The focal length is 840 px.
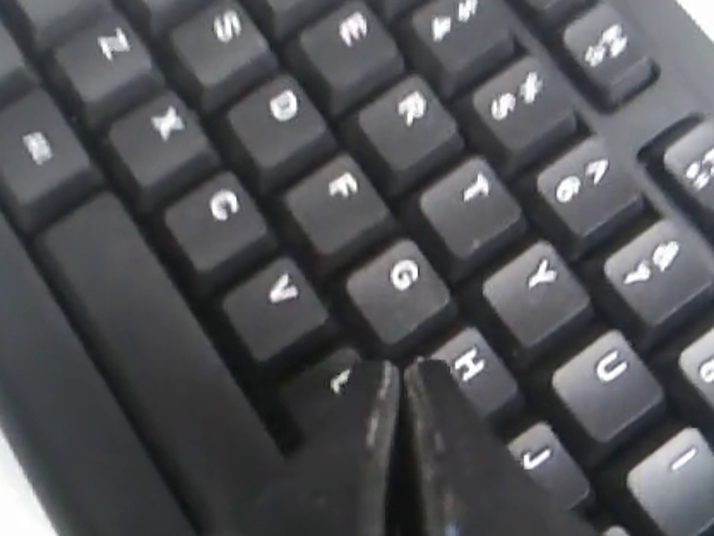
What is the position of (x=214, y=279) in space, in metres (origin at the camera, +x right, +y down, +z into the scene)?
(-0.024, 0.002, 0.146)

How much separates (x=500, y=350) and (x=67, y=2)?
0.333 ft

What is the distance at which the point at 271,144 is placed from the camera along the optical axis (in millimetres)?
150

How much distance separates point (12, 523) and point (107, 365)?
3.5 cm

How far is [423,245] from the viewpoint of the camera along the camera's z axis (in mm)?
147

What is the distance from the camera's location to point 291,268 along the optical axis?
145mm

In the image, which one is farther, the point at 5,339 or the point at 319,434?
the point at 5,339

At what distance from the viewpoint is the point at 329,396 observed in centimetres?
14.0

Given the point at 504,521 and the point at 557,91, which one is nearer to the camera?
the point at 504,521

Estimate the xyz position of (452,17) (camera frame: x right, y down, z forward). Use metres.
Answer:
(0.018, -0.046, 0.153)

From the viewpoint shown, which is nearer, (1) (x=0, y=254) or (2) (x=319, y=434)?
(2) (x=319, y=434)

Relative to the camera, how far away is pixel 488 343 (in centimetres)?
14.2

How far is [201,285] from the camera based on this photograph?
146 mm

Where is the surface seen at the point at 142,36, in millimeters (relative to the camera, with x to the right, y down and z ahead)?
(-40, -43, 159)

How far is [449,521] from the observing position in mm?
74

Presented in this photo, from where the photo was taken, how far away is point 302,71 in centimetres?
15.4

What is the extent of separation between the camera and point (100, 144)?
15.4 centimetres

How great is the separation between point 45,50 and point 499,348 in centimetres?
10.0

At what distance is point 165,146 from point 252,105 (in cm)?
1.7

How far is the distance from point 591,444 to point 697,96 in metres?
0.065

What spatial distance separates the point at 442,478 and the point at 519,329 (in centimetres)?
6.1
